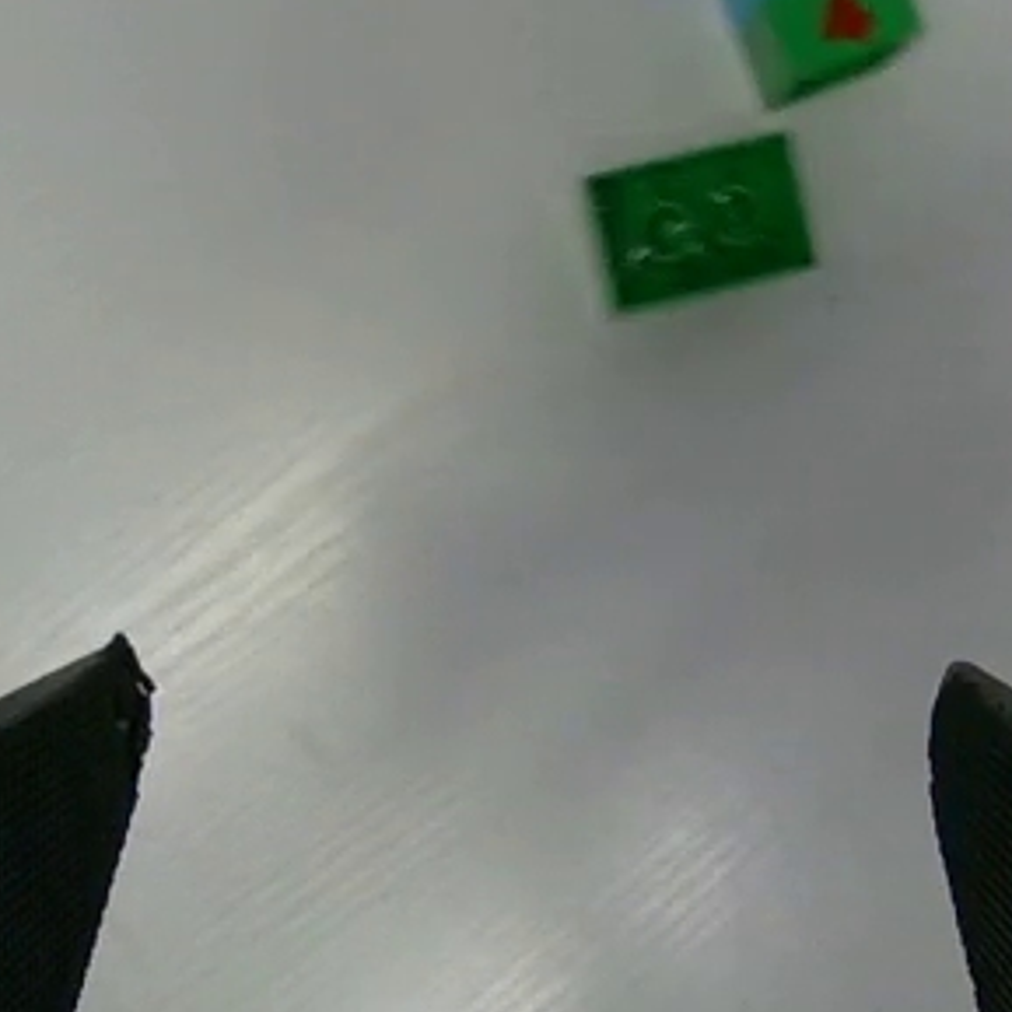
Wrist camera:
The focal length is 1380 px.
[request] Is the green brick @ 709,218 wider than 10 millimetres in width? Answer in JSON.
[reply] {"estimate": true}
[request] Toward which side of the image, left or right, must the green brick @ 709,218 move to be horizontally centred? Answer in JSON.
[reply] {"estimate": "left"}
